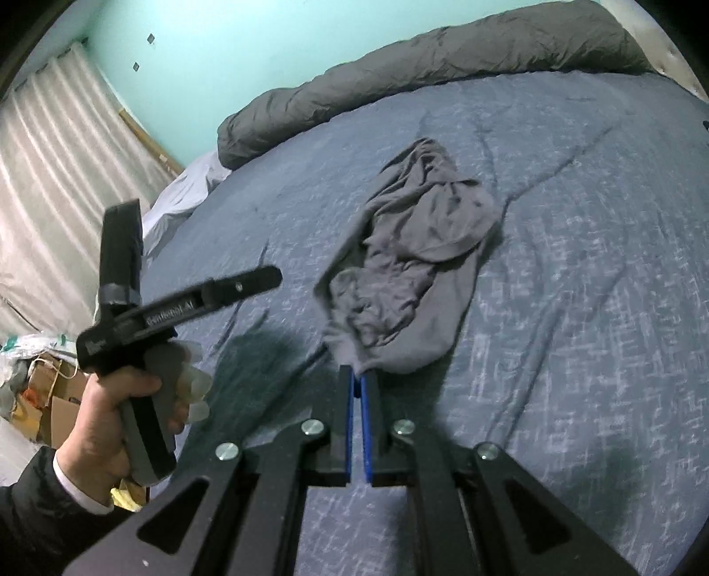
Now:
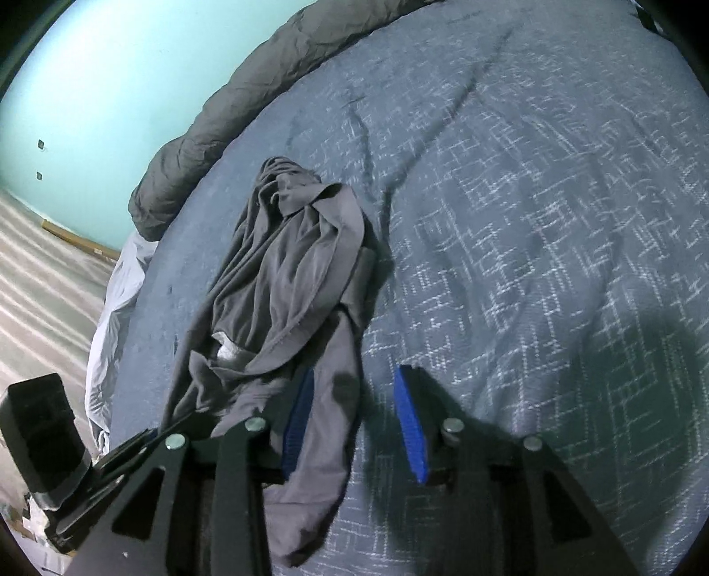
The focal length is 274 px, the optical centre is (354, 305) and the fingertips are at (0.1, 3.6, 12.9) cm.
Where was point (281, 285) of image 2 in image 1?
[439, 217]
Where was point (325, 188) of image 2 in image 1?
[468, 179]
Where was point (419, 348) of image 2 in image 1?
[512, 282]
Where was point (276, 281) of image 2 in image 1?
[434, 214]
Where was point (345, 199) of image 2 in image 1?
[479, 191]
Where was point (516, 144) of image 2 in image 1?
[586, 204]
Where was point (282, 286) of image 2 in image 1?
[441, 218]
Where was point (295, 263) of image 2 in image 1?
[449, 209]
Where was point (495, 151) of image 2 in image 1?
[574, 203]
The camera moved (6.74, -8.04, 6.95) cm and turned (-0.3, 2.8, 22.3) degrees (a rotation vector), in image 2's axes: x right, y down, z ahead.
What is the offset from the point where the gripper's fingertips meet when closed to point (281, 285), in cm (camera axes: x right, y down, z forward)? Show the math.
In image 1: (439, 217)
Lens distortion: small
With the camera's turn undone = (439, 217) rotated by (0.3, -2.8, -22.3) degrees = (386, 193)
Parallax in x = 386 - 281 = 105 px
Pixels from centre = 386 - 354 = 32 px
Depth = (focal length × move right - pixels from centre × move ahead) / parallax = (274 × 6.74 - 32 × 6.95) / 105 = (1846.76 - 222.4) / 105 = 1624.36 / 105 = 15.5 cm
Right of the camera ≈ -4.3 cm
Down from the camera ≈ -1.2 cm
Offset = (right, down, depth) - fingertips = (-4.3, -1.2, 15.5) - (0.1, 3.6, 12.9) = (-4.4, -4.8, 2.6) cm
Between the fingers? no
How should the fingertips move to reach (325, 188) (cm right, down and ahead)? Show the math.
In image 1: (468, 179)
Lens distortion: too large to triangulate
Depth ≈ 18.2 cm
Right of the camera ≈ -2.1 cm
Down from the camera ≈ -8.3 cm
Offset = (right, down, depth) - fingertips = (-2.1, -8.3, 18.2) - (0.1, 3.6, 12.9) = (-2.2, -11.9, 5.3) cm
Between the fingers? no
